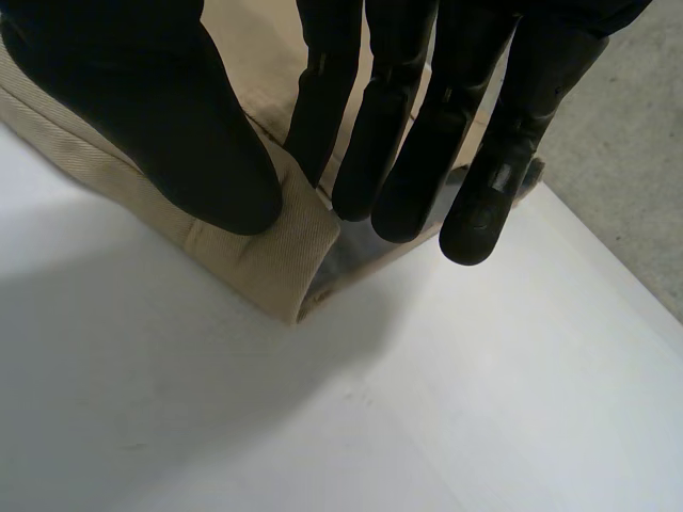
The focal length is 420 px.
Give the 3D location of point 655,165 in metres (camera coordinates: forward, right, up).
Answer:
(0.513, 0.392, 0.107)

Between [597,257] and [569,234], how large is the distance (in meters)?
0.048

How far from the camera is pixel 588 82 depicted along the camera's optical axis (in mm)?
529

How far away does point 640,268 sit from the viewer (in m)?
0.547

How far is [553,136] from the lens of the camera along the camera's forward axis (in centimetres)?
56.5

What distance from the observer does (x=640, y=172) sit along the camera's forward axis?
52.3cm

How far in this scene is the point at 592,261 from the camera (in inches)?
19.48

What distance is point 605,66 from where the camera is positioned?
0.516 meters

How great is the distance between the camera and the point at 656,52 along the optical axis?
1.599 feet

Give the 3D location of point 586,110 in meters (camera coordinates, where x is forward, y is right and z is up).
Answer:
(0.538, 0.321, 0.184)

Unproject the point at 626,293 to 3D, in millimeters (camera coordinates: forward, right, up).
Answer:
(496, 344, -49)

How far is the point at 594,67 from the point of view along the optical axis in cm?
52.2

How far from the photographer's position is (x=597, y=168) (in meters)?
0.547

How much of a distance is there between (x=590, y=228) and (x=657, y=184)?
91mm
